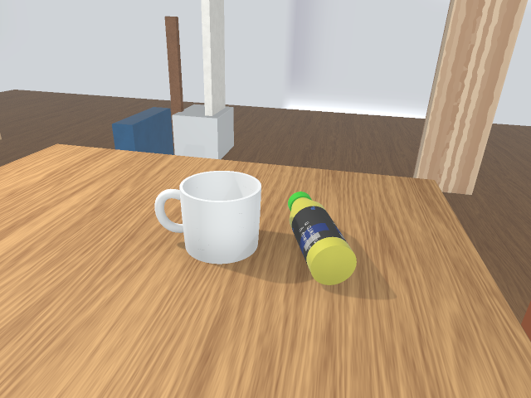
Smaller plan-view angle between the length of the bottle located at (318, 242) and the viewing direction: 9 degrees
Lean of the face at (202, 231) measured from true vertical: 2 degrees
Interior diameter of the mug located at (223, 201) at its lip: 8 centimeters
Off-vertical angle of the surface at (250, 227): 2 degrees
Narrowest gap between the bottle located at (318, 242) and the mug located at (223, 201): 4 centimeters
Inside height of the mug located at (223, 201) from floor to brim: 6 centimeters
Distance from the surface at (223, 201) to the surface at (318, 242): 10 centimeters
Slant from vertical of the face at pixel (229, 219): 1 degree
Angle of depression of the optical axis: 25 degrees
